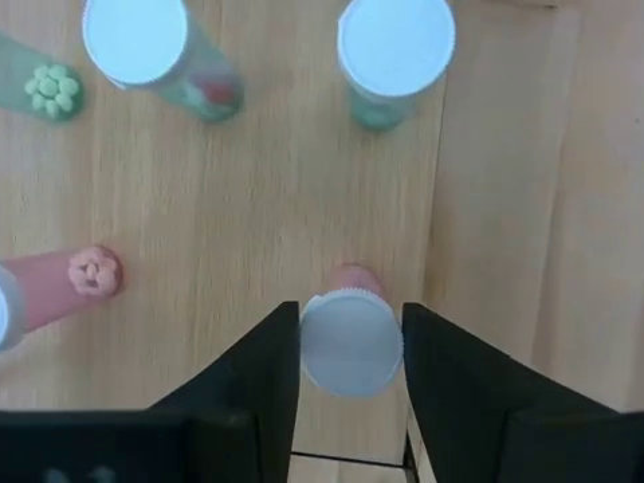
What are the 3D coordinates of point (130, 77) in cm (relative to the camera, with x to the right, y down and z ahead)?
(-4.5, -3.9, 10.2)

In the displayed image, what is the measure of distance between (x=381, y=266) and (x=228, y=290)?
0.196ft

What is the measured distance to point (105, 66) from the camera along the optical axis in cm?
10.2

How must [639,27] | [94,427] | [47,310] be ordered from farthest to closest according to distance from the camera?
1. [639,27]
2. [47,310]
3. [94,427]

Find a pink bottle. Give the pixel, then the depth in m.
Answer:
(349,337), 0.107 m

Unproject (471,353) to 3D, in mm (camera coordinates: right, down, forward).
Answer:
(26, 20, 77)

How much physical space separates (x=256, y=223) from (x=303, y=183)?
23 mm

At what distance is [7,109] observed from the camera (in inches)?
5.92

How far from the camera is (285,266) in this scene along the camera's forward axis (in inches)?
6.56

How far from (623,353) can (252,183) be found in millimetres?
190

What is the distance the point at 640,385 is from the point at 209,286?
0.677 ft

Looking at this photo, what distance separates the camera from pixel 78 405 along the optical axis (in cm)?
17.8

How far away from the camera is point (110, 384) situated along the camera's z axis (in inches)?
6.93

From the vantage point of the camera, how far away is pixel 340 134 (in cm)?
16.0

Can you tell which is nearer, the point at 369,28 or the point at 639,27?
the point at 369,28

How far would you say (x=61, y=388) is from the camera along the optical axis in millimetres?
177

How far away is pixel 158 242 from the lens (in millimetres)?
168

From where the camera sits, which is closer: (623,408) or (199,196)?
(199,196)
